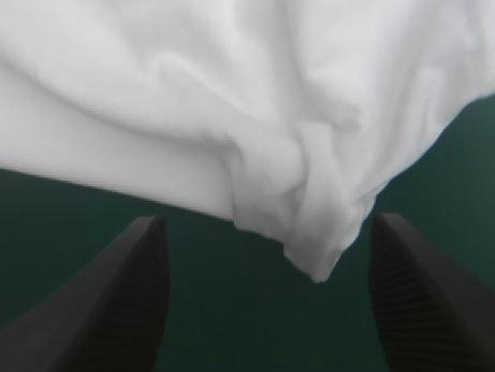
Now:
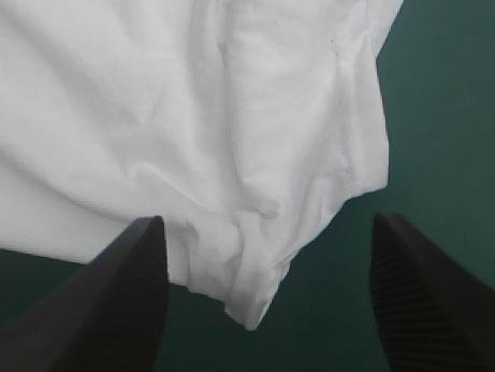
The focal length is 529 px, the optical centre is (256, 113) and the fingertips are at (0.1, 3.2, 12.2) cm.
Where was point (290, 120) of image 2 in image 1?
out of view
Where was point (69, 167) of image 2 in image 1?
[68, 60]
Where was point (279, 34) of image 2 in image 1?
out of view
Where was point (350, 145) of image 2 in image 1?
[481, 10]
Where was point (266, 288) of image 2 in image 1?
[342, 232]
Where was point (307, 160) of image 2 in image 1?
[406, 41]
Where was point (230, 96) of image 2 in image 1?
out of view
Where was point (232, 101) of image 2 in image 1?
out of view
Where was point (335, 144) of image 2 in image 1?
[454, 12]
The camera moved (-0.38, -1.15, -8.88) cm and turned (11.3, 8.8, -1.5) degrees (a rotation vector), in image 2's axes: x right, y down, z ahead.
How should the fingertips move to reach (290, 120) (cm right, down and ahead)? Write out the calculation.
Same point in image 1: out of view, so can't triangulate
Estimated depth ≈ 26.4 cm
Right of the camera = (x − centre x) × depth / focal length = (290 − 256) × 26.4 / 529 = 1.7 cm
Down from the camera = (y − centre y) × depth / focal length = (120 − 113) × 26.4 / 529 = 0.3 cm
From the fingertips = (right, down, depth) − fingertips = (1.7, 0.3, 26.4) − (0.1, 3.2, 12.2) = (1.6, -2.9, 14.2) cm
Would closing now pinch that exact spot? no
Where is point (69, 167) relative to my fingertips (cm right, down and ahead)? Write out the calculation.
Same point in image 1: (68, 60)
Lens distortion: small
Without the rotation = (68, 60) rotated by (-11.3, -8.8, 1.5) degrees = (-29, 158)
Disparity in x = -29 − 69 = -98 px
Pixels from centre = -29 − 256 = -285 px
Depth = (focal length × move right − pixels from centre × move ahead) / disparity = (529 × (-0.38) − (-285) × (-8.88)) / (-98) = (-201.02 − 2530.8) / (-98) = -2731.82 / (-98) = 27.9 cm
Right of the camera = (x − centre x) × depth / focal length = (69 − 256) × 27.9 / 529 = -9.9 cm
Down from the camera = (y − centre y) × depth / focal length = (167 − 113) × 27.9 / 529 = 2.8 cm
From the fingertips = (right, down, depth) − fingertips = (-9.9, 2.8, 27.9) − (0.1, 3.2, 12.2) = (-10.0, -0.4, 15.7) cm
Would closing now pinch that exact spot? no
